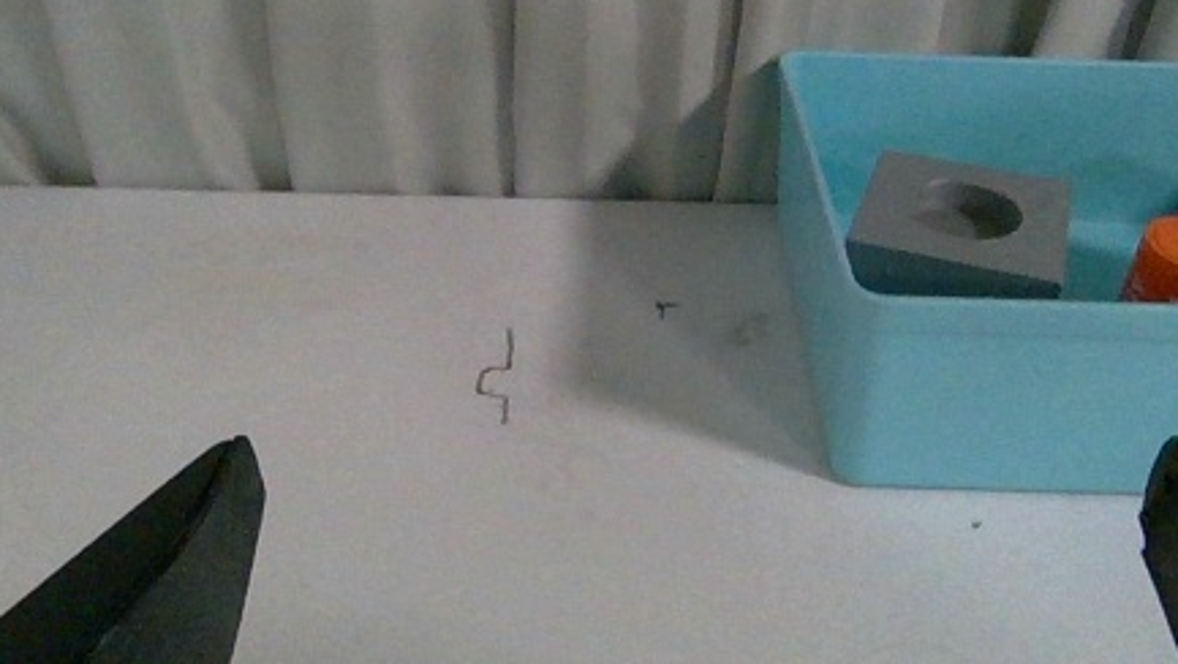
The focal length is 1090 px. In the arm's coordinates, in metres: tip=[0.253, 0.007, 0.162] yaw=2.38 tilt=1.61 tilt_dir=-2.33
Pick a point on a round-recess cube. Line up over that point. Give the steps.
Round-recess cube: pixel (961, 227)
Where the gripper would land: below the image
Gap right in the image: about 0.169 m
Gap up in the image: about 0.355 m
Image right, in the arm's axes = (cos(yaw), sin(yaw)) = (cos(2.38), sin(2.38)) = (-0.724, 0.690)
Image up, in the arm's axes = (-sin(yaw), cos(yaw)) = (-0.690, -0.724)
Move = gap right * image right + gap up * image up = 0.169 * (-0.724, 0.690) + 0.355 * (-0.690, -0.724) = (-0.367, -0.140) m
Target = tip + move = (0.253, 0.007) + (-0.367, -0.140) = (-0.114, -0.133) m
Distance to move = sqrt((-0.367)^2 + (-0.140)^2) = 0.393 m
Lined up before moving (within 0.02 m)? 0.393 >= 0.02, so no
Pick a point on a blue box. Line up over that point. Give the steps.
Blue box: pixel (991, 401)
Where the gripper would land: below the image
Gap right in the image: about 0.158 m
Gap up in the image: about 0.262 m
Image right, in the arm's axes = (cos(yaw), sin(yaw)) = (cos(2.38), sin(2.38)) = (-0.724, 0.690)
Image up, in the arm's axes = (-sin(yaw), cos(yaw)) = (-0.690, -0.724)
Move = gap right * image right + gap up * image up = 0.158 * (-0.724, 0.690) + 0.262 * (-0.690, -0.724) = (-0.295, -0.081) m
Target = tip + move = (0.253, 0.007) + (-0.295, -0.081) = (-0.042, -0.074) m
Distance to move = sqrt((-0.295)^2 + (-0.081)^2) = 0.306 m
Lined up before moving (within 0.02 m)? 0.306 >= 0.02, so no
